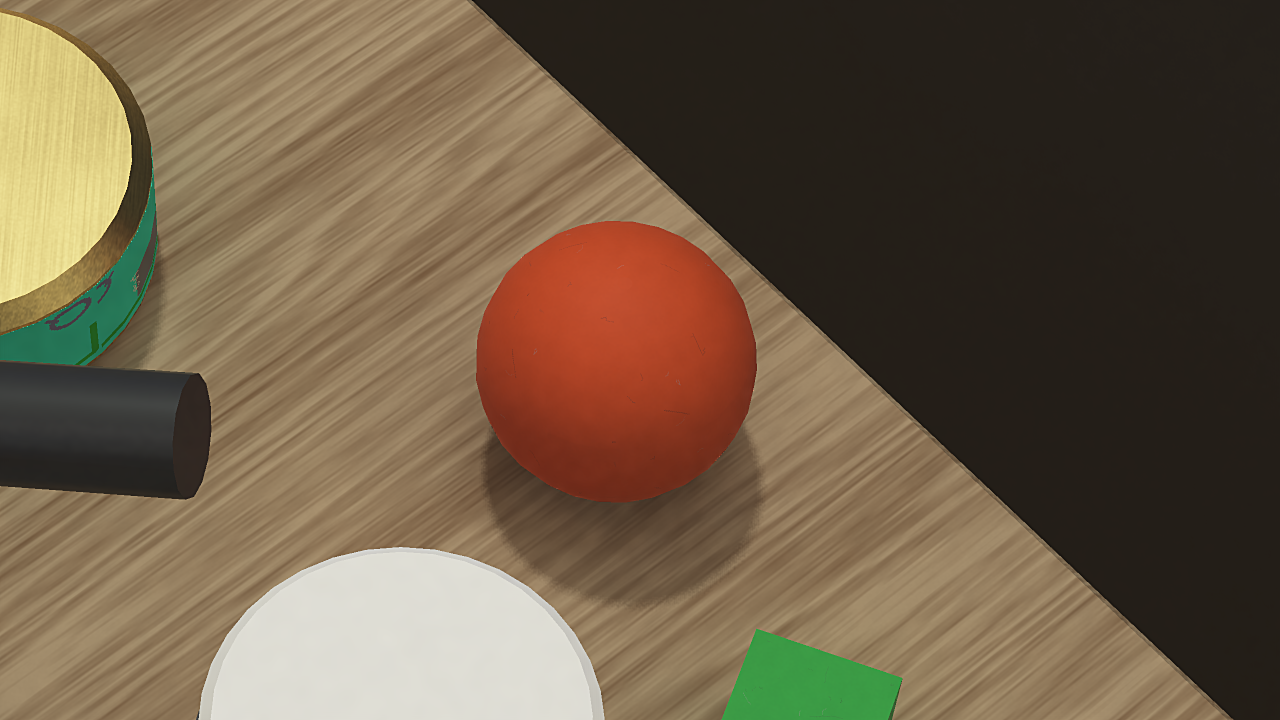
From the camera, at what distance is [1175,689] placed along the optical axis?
786 millimetres

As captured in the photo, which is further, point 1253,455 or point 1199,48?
point 1253,455

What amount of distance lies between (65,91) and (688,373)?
14.7 cm

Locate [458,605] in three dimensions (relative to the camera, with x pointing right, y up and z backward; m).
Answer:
(-0.028, -0.039, -0.611)

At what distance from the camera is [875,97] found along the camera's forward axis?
1.015 m

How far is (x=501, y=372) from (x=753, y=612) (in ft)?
0.239

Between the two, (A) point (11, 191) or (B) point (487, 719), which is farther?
(A) point (11, 191)

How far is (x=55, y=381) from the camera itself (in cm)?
66.5

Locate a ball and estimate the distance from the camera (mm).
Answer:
[616,361], 757 mm

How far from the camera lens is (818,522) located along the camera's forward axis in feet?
2.629

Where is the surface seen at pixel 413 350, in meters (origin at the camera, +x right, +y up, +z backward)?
(-0.048, 0.002, -0.818)

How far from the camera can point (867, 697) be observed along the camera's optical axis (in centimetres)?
74.6

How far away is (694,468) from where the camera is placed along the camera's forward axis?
775 mm

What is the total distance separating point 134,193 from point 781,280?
35.1 centimetres

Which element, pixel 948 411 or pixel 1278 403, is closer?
pixel 1278 403

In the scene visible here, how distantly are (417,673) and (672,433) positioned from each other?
0.552ft

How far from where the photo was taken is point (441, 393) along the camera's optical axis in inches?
31.98

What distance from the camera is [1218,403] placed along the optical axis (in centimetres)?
96.8
